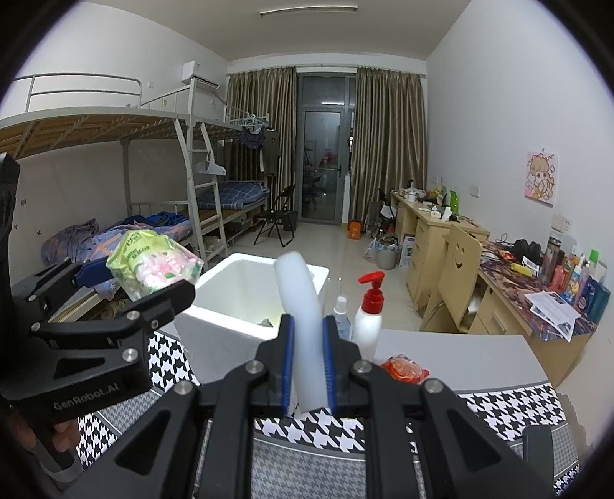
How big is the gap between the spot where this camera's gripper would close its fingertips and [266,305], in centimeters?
29.2

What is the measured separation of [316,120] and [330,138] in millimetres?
405

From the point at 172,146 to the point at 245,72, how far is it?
2.004 metres

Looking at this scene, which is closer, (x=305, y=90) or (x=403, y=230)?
(x=403, y=230)

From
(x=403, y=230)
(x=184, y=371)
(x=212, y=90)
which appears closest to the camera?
(x=184, y=371)

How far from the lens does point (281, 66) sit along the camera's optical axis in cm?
290.2

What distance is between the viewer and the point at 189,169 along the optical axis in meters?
1.539

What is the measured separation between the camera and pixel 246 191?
3251mm

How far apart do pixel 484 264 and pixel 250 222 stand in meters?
3.056

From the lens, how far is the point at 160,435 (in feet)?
0.152

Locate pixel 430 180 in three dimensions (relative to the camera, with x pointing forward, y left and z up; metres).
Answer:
(2.955, -1.799, 1.175)

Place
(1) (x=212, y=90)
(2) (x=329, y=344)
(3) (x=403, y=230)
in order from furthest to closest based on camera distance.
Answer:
(1) (x=212, y=90) > (3) (x=403, y=230) > (2) (x=329, y=344)

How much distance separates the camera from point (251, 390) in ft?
0.230

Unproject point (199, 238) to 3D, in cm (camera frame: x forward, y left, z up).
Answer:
(171.9, 85.3, 18.2)

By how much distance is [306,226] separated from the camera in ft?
12.602

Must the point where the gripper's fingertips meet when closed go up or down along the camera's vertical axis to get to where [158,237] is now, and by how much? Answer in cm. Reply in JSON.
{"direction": "up", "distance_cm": 5.4}

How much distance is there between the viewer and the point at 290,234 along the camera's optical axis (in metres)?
3.393

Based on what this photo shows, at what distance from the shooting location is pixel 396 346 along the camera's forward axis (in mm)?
426

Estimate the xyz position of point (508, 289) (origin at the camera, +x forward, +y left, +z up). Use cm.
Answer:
(63.0, -74.4, -10.2)

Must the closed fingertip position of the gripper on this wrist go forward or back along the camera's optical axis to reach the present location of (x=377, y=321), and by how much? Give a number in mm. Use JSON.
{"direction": "forward", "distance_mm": 155}

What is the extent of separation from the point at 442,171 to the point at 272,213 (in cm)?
234.2

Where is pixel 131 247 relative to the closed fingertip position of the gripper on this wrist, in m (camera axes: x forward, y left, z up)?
(0.002, 0.124, 0.046)

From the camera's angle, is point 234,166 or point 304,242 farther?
point 234,166

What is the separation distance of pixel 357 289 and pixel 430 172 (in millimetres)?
2239

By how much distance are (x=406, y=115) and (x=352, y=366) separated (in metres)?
3.950

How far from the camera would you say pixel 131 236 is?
138mm

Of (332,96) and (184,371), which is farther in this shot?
(332,96)
